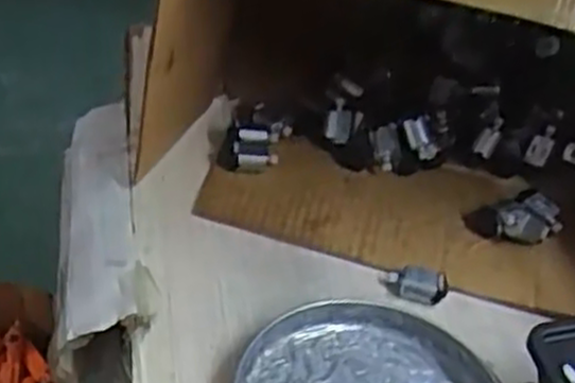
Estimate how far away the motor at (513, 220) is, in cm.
52.4
